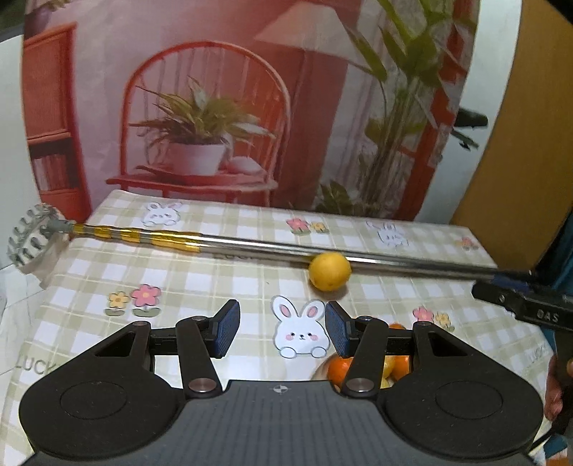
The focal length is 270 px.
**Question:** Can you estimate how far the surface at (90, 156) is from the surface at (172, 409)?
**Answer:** About 27.8 inches

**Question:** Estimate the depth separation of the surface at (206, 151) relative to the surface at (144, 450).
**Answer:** About 22.1 inches

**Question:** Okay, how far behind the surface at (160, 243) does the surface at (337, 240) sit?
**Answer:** About 3.9 inches

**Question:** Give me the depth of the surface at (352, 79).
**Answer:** About 20.9 inches

